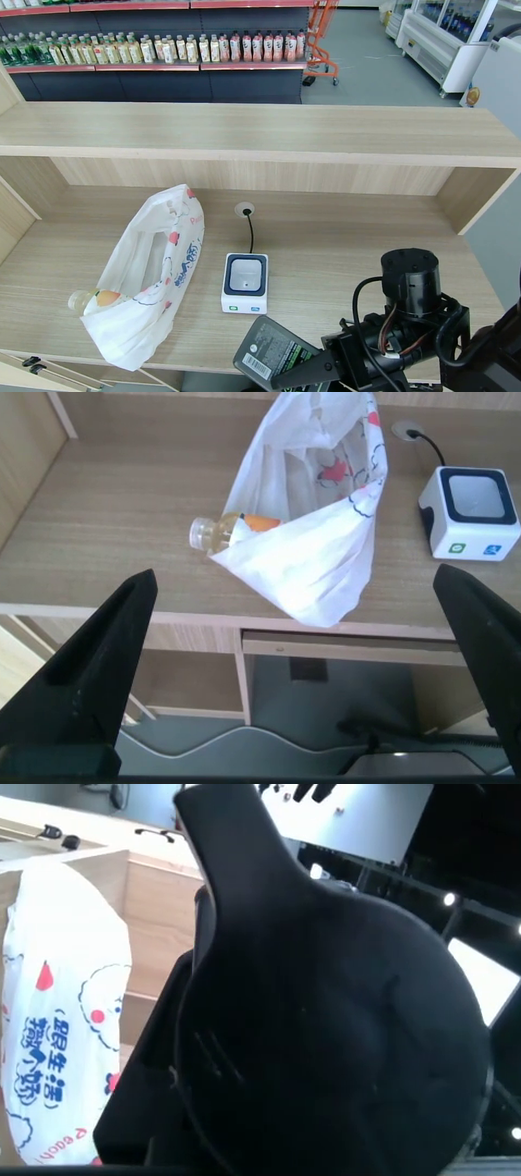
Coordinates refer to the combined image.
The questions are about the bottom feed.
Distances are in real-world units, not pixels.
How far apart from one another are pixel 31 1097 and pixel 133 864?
0.525 meters

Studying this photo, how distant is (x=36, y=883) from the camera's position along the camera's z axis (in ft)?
1.039

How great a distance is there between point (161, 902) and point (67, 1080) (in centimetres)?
49.0

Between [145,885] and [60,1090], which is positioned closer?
[60,1090]

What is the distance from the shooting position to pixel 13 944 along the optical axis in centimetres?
30.6

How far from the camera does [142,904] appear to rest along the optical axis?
75.5cm

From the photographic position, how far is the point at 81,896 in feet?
1.196

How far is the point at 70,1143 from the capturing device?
384 mm

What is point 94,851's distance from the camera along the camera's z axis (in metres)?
0.551

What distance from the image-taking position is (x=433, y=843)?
3.778m

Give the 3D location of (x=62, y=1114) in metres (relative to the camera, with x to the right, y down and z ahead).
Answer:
(-0.216, 0.146, 0.366)

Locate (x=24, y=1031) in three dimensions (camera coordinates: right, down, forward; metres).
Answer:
(-0.235, 0.051, 0.331)

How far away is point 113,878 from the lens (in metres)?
0.651

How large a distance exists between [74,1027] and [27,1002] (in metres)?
0.050

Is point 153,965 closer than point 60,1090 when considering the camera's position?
No

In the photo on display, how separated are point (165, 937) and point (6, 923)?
46.5 cm
